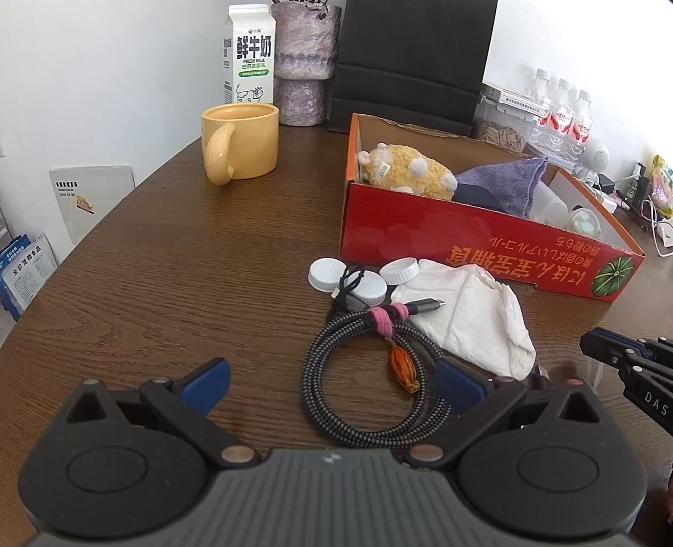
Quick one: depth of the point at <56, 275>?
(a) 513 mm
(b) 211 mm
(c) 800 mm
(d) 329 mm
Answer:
b
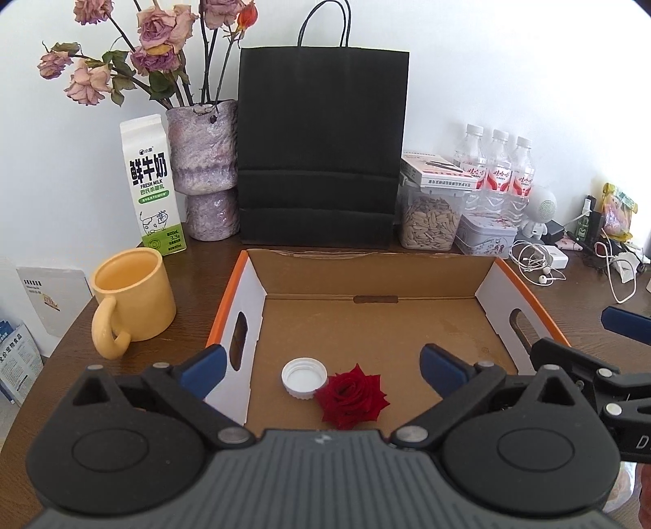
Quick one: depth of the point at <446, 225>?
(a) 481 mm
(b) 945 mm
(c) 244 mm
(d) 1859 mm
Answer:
a
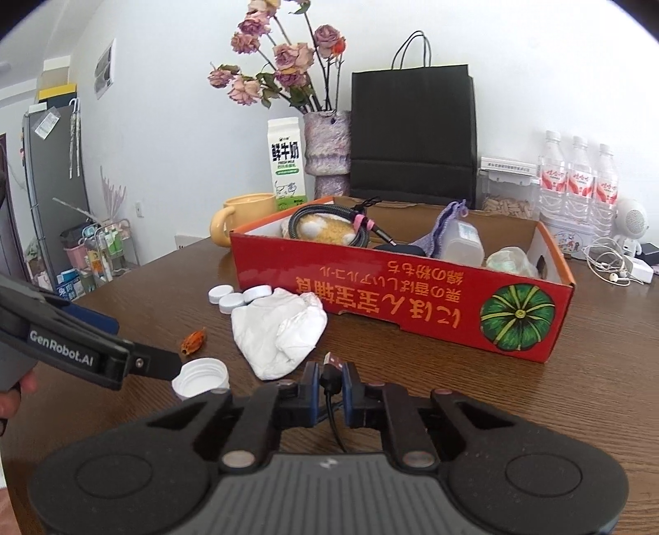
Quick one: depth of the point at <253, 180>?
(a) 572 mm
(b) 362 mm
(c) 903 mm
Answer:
c
